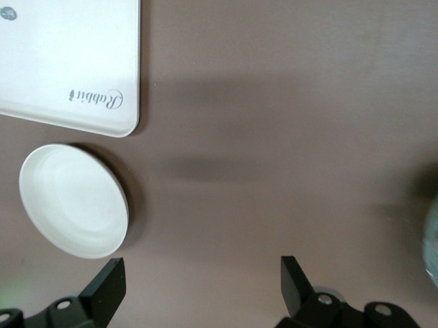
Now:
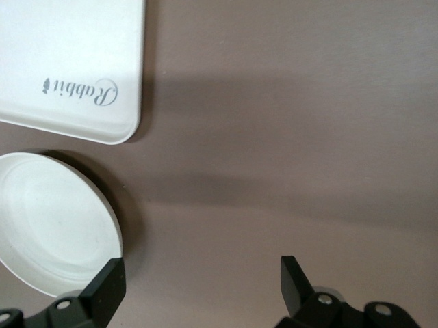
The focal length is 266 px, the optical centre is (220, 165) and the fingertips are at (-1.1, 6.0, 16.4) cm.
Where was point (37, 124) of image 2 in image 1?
[65, 123]
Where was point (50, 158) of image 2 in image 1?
[75, 148]
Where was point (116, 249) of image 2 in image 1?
[124, 218]
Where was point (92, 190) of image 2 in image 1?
[106, 172]
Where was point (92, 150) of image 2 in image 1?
[105, 142]
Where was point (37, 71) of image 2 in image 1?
[65, 84]
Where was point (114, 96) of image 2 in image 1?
[120, 101]
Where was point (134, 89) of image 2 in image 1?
[134, 96]
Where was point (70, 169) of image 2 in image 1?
[91, 157]
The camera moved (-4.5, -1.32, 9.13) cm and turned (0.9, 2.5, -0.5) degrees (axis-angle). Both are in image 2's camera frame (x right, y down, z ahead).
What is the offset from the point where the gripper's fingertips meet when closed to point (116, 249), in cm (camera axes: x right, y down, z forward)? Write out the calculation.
In image 1: (124, 218)
Lens distortion: small
Without the rotation = (124, 218) rotated by (-0.9, -2.5, 0.5) degrees = (110, 222)
Disparity in y = 222 - 249 = -27 px
Pixels from centre = 222 - 165 = 57 px
Depth = (focal length * move down - pixels from centre * move ahead) / disparity = (266 * (-1.32) - 57 * 9.13) / (-27) = (-351.12 - 520.41) / (-27) = -871.53 / (-27) = 32.3 cm
Right of the camera = (x - centre x) * depth / focal length = (116 - 220) * 32.3 / 266 = -12.6 cm
Down from the camera = (y - centre y) * depth / focal length = (249 - 165) * 32.3 / 266 = 10.2 cm
Offset = (right, down, depth) - fingertips = (-12.6, 10.2, 32.3) - (-1.1, 6.0, 16.4) = (-11.5, 4.2, 15.9) cm
Would the fingertips close on that exact spot? no
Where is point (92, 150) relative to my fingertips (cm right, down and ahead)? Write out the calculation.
In image 1: (105, 142)
Lens distortion: small
Without the rotation = (105, 142) rotated by (-0.9, -2.5, 0.5) degrees = (91, 145)
Disparity in y = 145 - 150 = -5 px, too small to triangulate
Estimated depth ~ 28.9 cm
Right of the camera = (x - centre x) * depth / focal length = (92 - 220) * 28.9 / 266 = -13.9 cm
Down from the camera = (y - centre y) * depth / focal length = (150 - 165) * 28.9 / 266 = -1.6 cm
Offset = (right, down, depth) - fingertips = (-13.9, -1.6, 28.9) - (-1.1, 6.0, 16.4) = (-12.8, -7.6, 12.5) cm
Would the fingertips close on that exact spot? no
